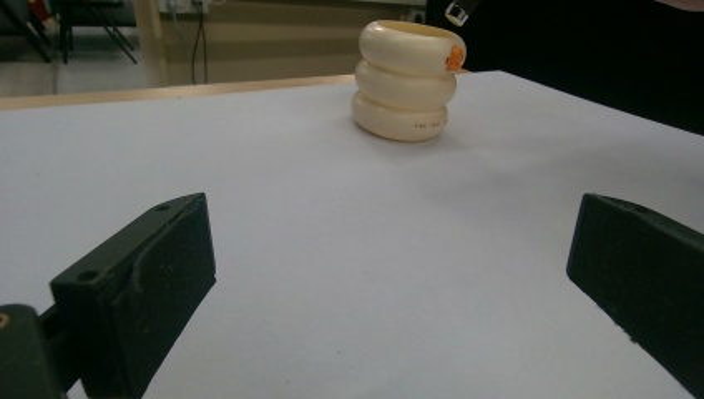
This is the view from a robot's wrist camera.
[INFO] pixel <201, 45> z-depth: 1.40 m
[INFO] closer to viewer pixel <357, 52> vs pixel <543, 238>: pixel <543, 238>
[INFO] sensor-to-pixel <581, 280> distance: 0.09 m
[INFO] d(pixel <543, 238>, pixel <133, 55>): 3.40 m
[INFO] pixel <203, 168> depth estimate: 0.27 m
